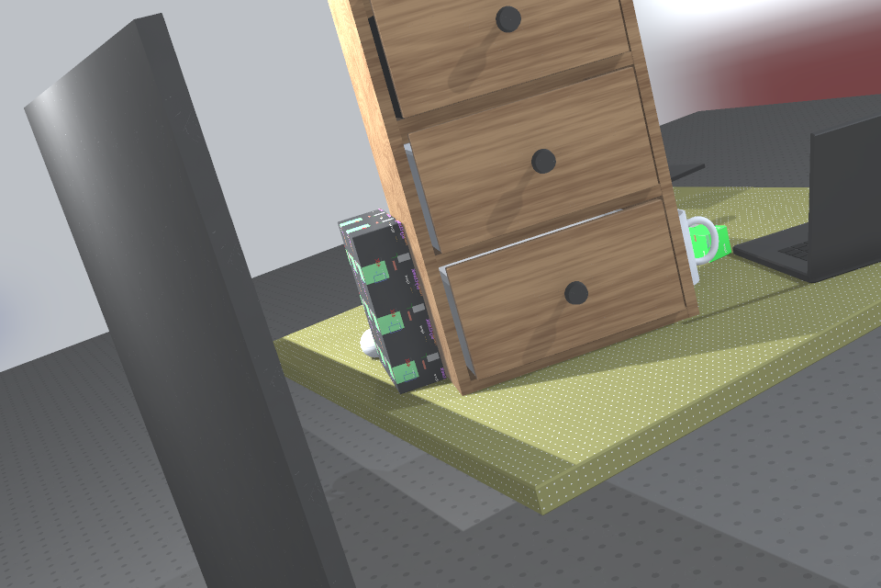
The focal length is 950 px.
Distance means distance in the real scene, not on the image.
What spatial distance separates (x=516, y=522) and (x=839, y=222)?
120.8cm

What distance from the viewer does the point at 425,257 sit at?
108.9 centimetres

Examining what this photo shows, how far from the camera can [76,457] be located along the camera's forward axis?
3420 millimetres

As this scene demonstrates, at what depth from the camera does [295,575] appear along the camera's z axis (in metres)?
0.876

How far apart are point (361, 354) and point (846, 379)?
1.478m

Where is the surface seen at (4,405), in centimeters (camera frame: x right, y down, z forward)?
(-204.1, 52.1, 444.9)

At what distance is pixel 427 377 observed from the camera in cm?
119.8

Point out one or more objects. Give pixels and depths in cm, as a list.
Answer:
- box [392, 299]: 116.8 cm

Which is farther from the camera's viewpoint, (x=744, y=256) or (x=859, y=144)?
(x=744, y=256)

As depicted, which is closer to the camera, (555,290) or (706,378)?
(706,378)

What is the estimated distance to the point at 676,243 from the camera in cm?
115.2

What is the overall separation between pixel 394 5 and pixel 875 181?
0.592 metres

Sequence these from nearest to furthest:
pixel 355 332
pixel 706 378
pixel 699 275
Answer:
pixel 706 378 → pixel 699 275 → pixel 355 332

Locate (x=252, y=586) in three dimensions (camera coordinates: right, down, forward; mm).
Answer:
(-226, 351, 1143)

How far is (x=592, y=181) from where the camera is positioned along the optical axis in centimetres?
110.1

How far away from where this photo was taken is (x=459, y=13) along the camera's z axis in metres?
1.031

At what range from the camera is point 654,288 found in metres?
1.145

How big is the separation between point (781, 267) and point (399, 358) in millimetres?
509
